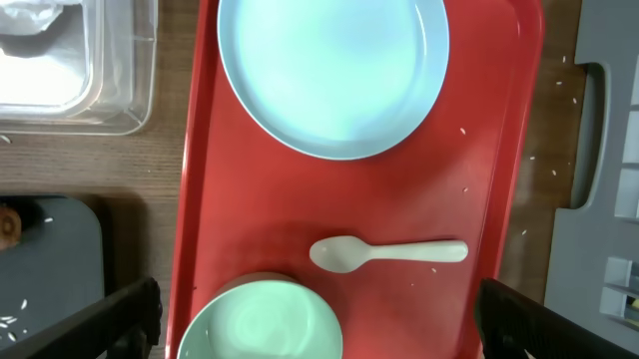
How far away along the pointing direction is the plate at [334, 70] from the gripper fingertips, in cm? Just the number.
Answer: 20.6
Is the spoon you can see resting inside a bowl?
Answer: No, the spoon is lying flat on the tray.
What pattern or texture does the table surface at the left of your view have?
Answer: Brown wood grain
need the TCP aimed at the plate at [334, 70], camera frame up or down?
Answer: up
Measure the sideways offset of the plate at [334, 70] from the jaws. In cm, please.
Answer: right: 1.3
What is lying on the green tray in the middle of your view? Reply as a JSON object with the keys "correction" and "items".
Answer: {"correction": "The tray is red, not green.", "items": ["light blue plate", "white spoon", "pale green dish"]}
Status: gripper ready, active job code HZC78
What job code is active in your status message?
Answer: HZC78
